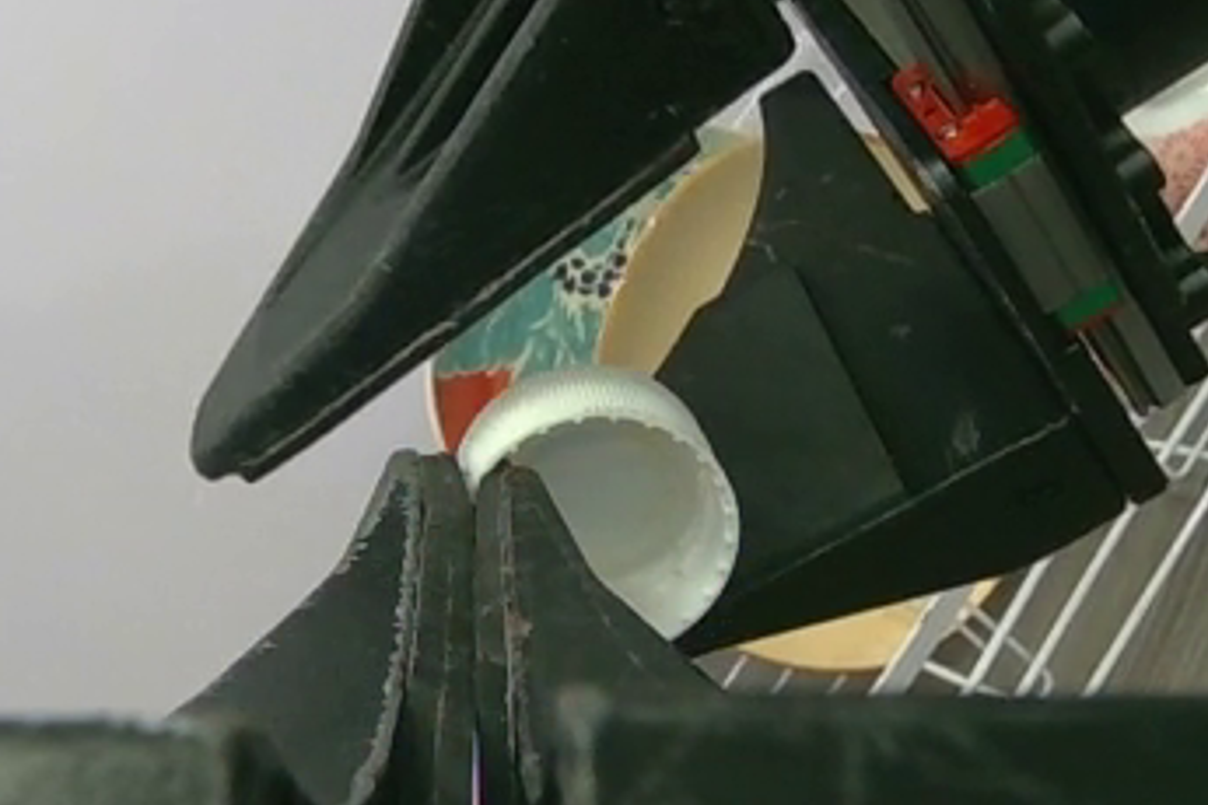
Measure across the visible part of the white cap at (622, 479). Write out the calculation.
True size ≈ 3.0 cm
Edges: (510, 393), (734, 566)
Size in pixels = sqrt((734 - 510)^2 + (566 - 393)^2) = 283 px
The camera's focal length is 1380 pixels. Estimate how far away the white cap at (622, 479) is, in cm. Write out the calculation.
Depth = focal length * true size / size in pixels = 1380 * 3.0 / 283 = 14.6 cm
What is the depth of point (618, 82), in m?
0.129
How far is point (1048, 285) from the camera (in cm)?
14.7
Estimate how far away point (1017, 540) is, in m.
0.165
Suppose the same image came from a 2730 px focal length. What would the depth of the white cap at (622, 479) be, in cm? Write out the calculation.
Depth = focal length * true size / size in pixels = 2730 * 3.0 / 283 = 28.9 cm
